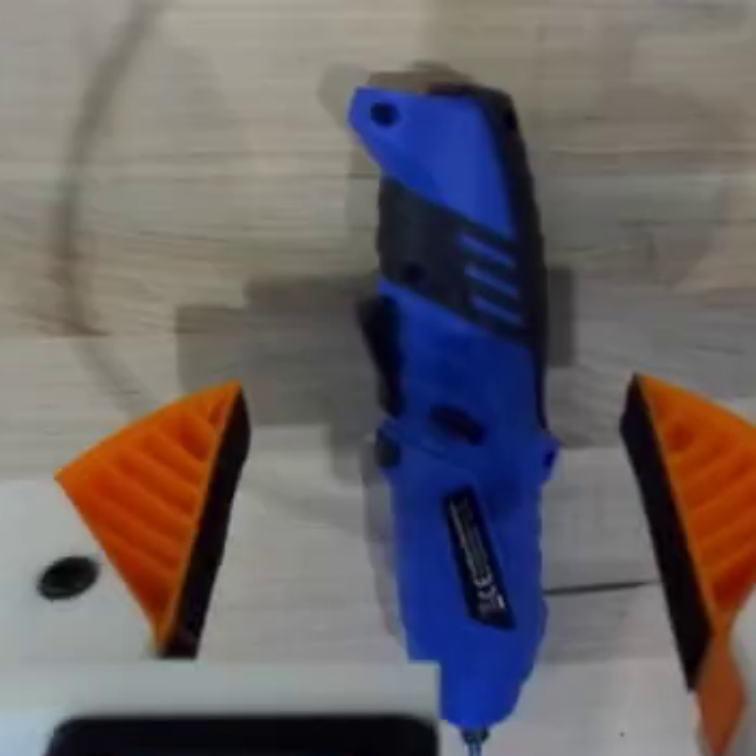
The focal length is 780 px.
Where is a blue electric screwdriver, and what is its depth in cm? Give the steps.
Pixel: (452, 318)
Edge pixels: (382, 427), (542, 417)
Apparent size = √((542 − 382)² + (427 − 417)²) = 160 px
Actual size ≈ 4.7 cm
Depth = focal length × actual size / apparent size = 780 × 4.7 / 160 = 22.9 cm
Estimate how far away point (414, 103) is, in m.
0.20
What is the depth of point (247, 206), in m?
0.23
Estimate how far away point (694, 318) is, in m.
0.26
